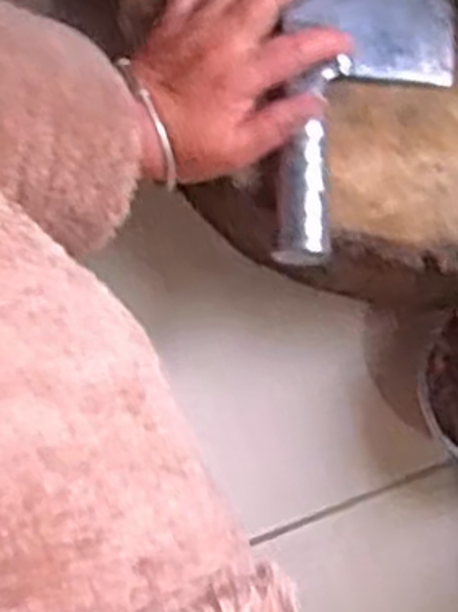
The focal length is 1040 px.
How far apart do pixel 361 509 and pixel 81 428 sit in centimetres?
39.6

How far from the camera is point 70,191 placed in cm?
48.2

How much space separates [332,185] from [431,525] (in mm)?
235

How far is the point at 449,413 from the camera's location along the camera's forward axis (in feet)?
2.085

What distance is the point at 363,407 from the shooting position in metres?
0.688

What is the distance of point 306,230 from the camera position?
0.546m

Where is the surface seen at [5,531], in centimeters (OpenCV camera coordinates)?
(-5.6, 5.6, 25.9)

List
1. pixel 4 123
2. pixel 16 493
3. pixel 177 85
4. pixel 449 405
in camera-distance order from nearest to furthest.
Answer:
pixel 16 493 → pixel 4 123 → pixel 177 85 → pixel 449 405

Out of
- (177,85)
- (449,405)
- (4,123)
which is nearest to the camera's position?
(4,123)

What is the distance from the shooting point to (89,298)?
34.6 centimetres

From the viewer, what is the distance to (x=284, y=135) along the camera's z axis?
553mm

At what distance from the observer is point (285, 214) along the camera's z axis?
0.551 meters

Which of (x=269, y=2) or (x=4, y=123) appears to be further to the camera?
(x=269, y=2)

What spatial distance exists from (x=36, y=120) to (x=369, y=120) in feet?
0.682

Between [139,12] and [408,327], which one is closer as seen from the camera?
[139,12]

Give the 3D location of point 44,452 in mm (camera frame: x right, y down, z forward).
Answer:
(-51, 40, 285)

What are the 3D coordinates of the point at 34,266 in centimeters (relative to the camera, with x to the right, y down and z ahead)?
(-6.4, -1.3, 33.8)

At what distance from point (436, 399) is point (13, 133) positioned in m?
0.315

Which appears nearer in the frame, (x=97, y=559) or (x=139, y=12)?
(x=97, y=559)

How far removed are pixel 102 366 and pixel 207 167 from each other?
0.830ft

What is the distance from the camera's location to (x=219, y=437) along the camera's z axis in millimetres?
682

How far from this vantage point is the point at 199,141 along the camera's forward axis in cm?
54.9

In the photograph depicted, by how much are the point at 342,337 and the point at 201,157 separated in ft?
0.637
